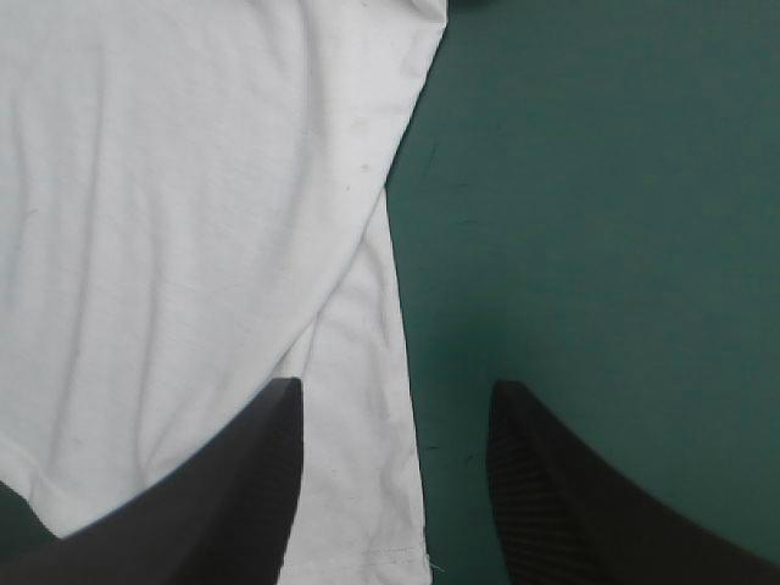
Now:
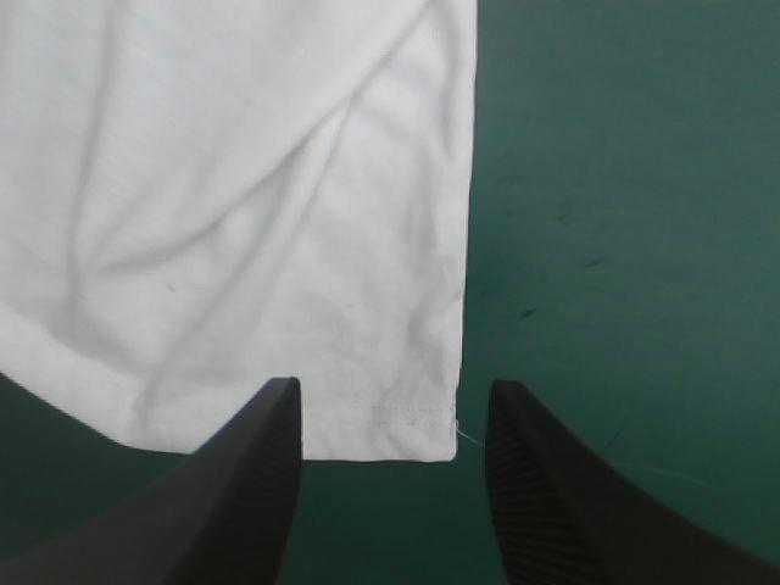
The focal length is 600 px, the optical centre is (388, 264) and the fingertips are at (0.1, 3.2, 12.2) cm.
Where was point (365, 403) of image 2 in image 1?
[357, 550]
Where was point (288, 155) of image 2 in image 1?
[278, 363]
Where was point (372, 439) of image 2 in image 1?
[366, 579]
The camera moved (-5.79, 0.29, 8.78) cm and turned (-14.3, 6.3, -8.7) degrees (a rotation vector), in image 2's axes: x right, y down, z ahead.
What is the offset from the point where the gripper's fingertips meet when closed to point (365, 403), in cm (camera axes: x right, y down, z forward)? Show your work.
Same point in image 1: (357, 550)
Lens distortion: small
Without the rotation = (357, 550) rotated by (14.3, -6.3, 8.7) degrees = (266, 374)
Shift in x = 266 − 365 = -99 px
Pixels from centre = 266 − 388 = -122 px
Depth = (focal length × move right − pixels from centre × move ahead) / shift = (600 × (-5.79) − (-122) × 8.78) / (-99) = (-3474 − (-1071.16)) / (-99) = -2402.84 / (-99) = 24.3 cm
Right of the camera = (x − centre x) × depth / focal length = (365 − 388) × 24.3 / 600 = -0.9 cm
Down from the camera = (y − centre y) × depth / focal length = (403 − 264) × 24.3 / 600 = 5.6 cm
From the fingertips = (right, down, depth) − fingertips = (-0.9, 5.6, 24.3) − (0.1, 3.2, 12.2) = (-1.0, 2.4, 12.1) cm
If I closed now, would that point be between the fingertips? no
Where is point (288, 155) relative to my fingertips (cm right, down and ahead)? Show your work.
Same point in image 1: (278, 363)
Lens distortion: small
Without the rotation = (278, 363) rotated by (14.3, -6.3, 8.7) degrees = (206, 190)
Shift in x = 206 − 288 = -82 px
Pixels from centre = 206 − 388 = -182 px
Depth = (focal length × move right − pixels from centre × move ahead) / shift = (600 × (-5.79) − (-182) × 8.78) / (-82) = (-3474 − (-1597.96)) / (-82) = -1876.04 / (-82) = 22.9 cm
Right of the camera = (x − centre x) × depth / focal length = (288 − 388) × 22.9 / 600 = -3.8 cm
Down from the camera = (y − centre y) × depth / focal length = (155 − 264) × 22.9 / 600 = -4.2 cm
From the fingertips = (right, down, depth) − fingertips = (-3.8, -4.2, 22.9) − (0.1, 3.2, 12.2) = (-3.9, -7.4, 10.7) cm
If I closed now, would that point be between the fingertips? no
